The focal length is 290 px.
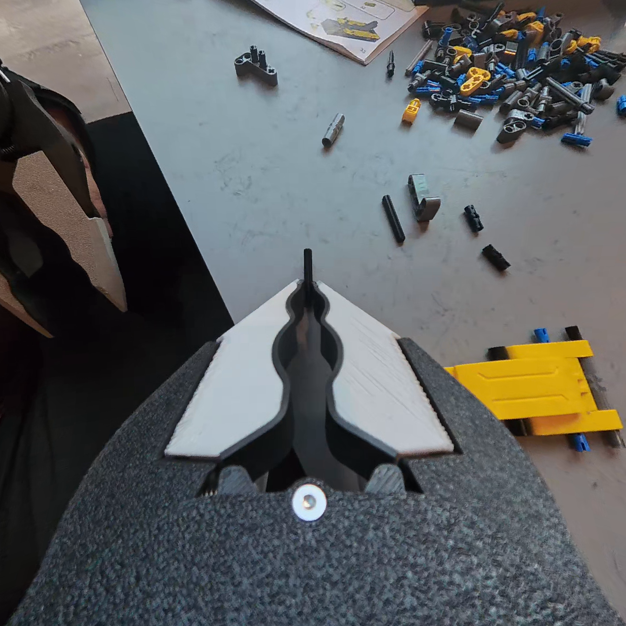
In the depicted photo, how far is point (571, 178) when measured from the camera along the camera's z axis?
0.184 meters

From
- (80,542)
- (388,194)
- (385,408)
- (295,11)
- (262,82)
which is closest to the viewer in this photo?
(80,542)

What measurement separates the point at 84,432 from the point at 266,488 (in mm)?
153

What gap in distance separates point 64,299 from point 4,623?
0.716 feet

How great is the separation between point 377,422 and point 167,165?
198 mm

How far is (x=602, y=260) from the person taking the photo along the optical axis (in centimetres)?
16.4

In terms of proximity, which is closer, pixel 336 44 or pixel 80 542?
pixel 80 542

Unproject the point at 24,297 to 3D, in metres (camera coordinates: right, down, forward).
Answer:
(-0.183, -0.010, 0.186)

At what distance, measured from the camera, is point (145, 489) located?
57mm

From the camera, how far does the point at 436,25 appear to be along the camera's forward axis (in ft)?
0.740

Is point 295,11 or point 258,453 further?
point 295,11

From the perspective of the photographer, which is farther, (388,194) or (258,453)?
(388,194)

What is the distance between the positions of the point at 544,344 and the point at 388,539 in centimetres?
13.7

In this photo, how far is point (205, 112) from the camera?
0.202 metres

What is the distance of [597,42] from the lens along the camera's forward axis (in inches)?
8.58

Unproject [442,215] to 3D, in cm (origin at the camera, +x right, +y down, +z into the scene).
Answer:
(7.7, -5.7, 17.4)

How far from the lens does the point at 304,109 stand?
0.669 ft

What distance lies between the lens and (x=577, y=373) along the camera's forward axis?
135 mm

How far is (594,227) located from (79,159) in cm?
30.7

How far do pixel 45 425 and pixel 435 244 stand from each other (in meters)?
0.285

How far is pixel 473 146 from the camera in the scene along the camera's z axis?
0.634 feet

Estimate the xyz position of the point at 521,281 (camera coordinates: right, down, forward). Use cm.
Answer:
(11.3, -1.7, 16.0)

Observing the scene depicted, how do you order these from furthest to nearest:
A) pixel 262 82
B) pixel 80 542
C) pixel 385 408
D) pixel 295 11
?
1. pixel 295 11
2. pixel 262 82
3. pixel 385 408
4. pixel 80 542
